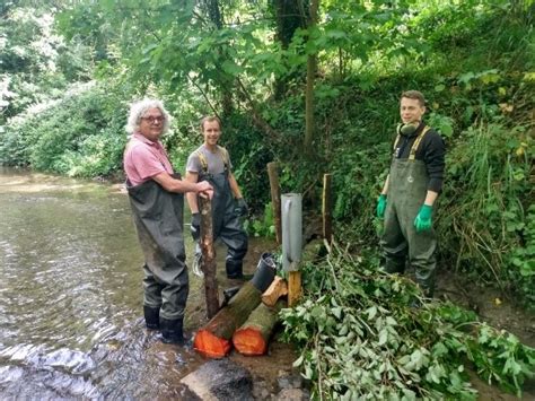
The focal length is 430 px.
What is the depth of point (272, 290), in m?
3.875
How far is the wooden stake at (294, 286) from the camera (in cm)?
381.2
